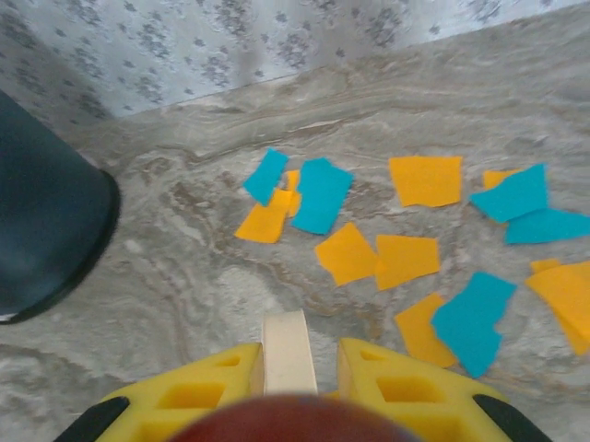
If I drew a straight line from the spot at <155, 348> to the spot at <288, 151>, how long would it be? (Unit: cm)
25.2 centimetres.

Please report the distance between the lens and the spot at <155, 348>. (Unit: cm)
34.2 centimetres.

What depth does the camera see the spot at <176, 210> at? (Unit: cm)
43.3 centimetres.

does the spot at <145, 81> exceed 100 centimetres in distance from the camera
No.

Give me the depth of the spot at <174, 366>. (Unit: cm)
32.5 centimetres.

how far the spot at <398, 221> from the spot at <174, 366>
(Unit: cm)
24.3 centimetres.

